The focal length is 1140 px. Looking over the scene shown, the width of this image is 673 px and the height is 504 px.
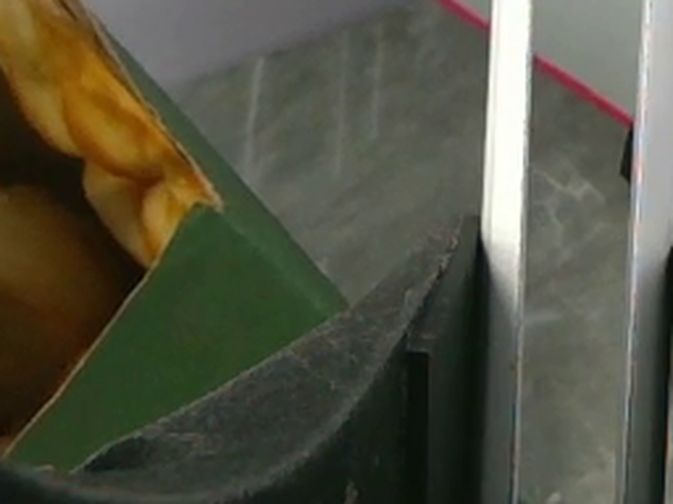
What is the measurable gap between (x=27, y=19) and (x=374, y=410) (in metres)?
0.27

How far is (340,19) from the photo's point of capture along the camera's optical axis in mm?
605

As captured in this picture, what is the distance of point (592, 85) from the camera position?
48.9 cm

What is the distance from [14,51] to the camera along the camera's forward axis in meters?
0.34

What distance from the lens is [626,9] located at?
0.45 m

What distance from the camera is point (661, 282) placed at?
0.13m

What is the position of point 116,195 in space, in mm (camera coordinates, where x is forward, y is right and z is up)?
(354, -60, 17)

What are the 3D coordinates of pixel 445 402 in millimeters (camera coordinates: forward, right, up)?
(109, 10, -14)

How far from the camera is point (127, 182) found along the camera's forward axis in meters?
0.35

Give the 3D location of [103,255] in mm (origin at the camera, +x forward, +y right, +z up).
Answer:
(368, -66, 0)

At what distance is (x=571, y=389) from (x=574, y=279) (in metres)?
0.05

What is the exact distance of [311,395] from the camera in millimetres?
92

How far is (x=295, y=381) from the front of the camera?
0.10 m

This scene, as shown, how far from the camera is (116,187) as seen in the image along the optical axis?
1.158ft
